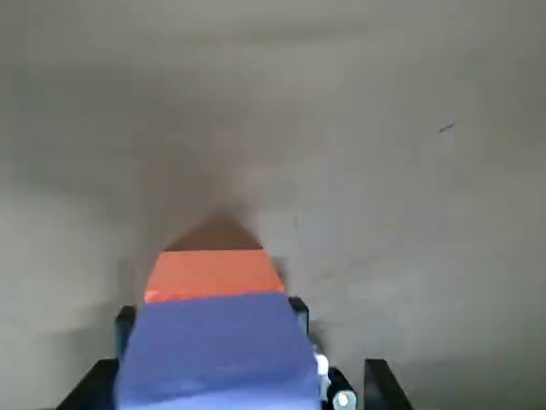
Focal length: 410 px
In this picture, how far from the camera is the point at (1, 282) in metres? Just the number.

0.22

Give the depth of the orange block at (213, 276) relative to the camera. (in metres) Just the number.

0.19

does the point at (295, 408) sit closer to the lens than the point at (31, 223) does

Yep.

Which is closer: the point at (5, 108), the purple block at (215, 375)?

purple block at (215, 375)

